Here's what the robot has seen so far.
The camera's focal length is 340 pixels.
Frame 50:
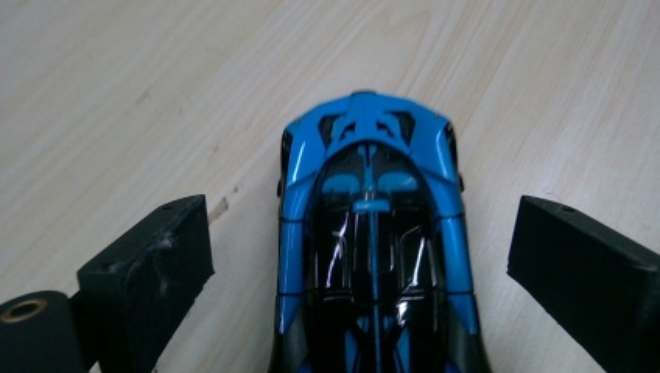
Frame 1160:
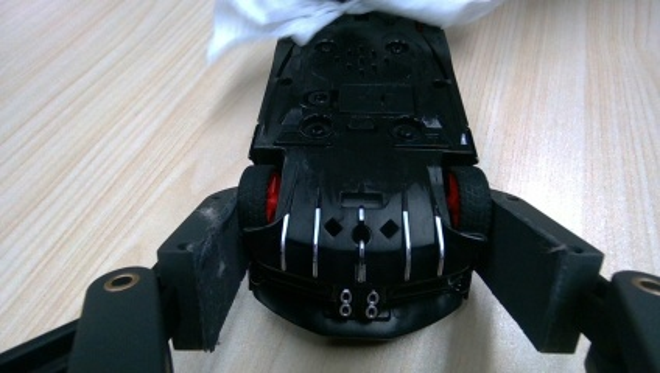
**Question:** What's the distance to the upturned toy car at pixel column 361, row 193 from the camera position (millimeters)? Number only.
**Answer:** 78

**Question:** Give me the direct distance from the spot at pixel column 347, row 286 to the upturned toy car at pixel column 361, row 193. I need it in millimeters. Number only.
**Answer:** 21

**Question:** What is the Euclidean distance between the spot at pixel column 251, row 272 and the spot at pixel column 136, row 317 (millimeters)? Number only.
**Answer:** 39

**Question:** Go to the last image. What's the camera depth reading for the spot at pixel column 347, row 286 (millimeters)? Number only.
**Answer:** 77

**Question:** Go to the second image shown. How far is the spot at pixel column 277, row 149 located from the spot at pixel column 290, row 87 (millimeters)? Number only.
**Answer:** 25

